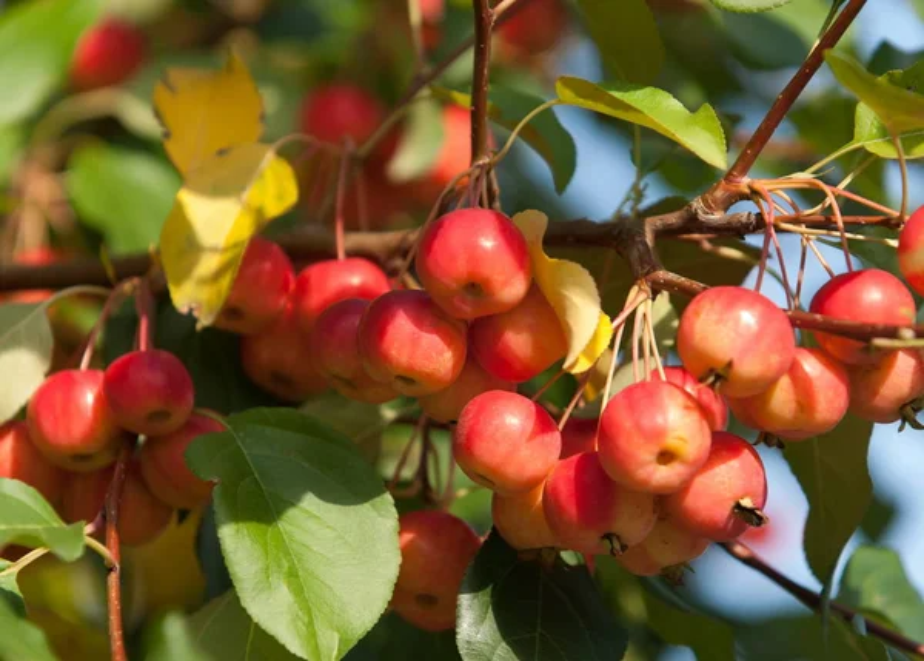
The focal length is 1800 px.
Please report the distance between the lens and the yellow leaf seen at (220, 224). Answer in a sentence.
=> The yellow leaf seen at (220, 224) lies at roughly 43.7 centimeters from the camera.
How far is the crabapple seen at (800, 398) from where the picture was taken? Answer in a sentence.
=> The picture puts the crabapple seen at (800, 398) at a depth of 38.5 centimeters.
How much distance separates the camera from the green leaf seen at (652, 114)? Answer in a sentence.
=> The green leaf seen at (652, 114) lies at roughly 39.3 centimeters from the camera.
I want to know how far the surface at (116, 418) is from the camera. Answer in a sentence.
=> The picture puts the surface at (116, 418) at a depth of 43.8 centimeters.
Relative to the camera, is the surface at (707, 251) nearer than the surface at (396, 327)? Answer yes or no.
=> no
